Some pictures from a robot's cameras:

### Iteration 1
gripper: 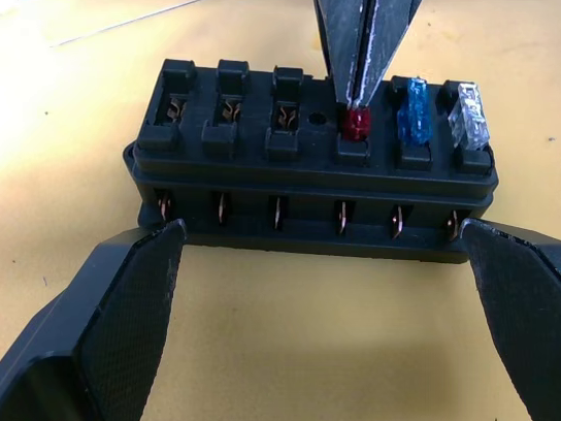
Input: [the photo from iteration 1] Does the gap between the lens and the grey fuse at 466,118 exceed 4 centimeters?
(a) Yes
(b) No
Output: a

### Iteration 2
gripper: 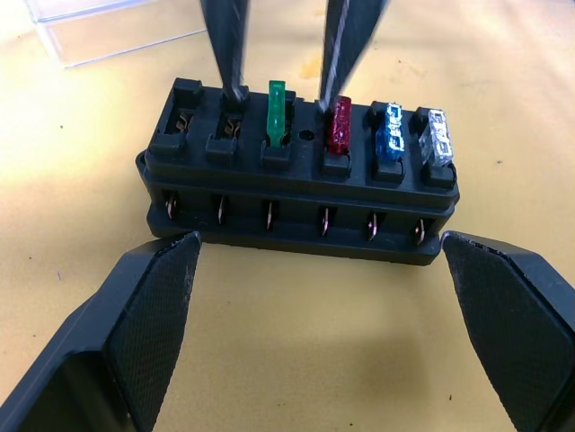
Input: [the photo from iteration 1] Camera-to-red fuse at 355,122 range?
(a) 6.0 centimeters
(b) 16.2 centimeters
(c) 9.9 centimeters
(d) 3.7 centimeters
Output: c
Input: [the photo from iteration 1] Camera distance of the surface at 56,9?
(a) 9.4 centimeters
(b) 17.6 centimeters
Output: b
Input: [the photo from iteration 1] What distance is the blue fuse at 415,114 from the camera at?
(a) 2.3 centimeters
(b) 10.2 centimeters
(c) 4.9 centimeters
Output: b
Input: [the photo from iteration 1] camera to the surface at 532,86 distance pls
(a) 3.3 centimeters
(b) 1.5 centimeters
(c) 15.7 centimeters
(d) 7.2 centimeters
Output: c
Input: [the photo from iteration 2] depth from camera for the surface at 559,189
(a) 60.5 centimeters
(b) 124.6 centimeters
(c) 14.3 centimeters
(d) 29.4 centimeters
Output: c
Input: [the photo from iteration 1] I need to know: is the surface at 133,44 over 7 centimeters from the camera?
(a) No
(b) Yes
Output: b
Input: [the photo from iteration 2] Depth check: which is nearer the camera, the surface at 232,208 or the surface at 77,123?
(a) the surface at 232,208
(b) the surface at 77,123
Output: a
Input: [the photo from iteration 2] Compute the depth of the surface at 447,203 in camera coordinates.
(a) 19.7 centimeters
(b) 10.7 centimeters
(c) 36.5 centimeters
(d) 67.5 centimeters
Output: b
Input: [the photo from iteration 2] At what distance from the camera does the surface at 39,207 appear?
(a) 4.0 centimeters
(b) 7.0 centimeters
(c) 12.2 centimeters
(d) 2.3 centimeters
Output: c
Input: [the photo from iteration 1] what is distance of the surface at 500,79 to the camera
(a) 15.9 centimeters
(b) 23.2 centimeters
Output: a
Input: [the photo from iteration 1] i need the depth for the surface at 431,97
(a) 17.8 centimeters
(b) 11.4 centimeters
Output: b
